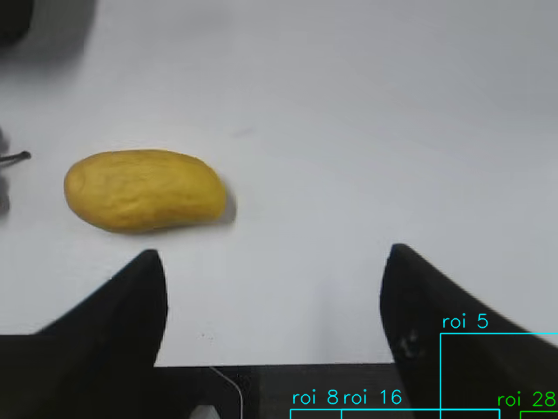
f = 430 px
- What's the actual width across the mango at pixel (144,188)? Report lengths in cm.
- Around 6.7 centimetres, I'd say.
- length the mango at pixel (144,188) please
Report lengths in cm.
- About 12.1 centimetres.
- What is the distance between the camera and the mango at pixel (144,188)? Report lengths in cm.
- Its depth is about 32.0 centimetres.
